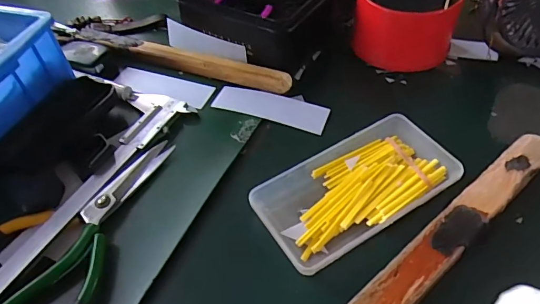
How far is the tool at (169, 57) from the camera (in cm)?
44.9
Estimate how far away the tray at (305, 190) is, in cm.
33.0
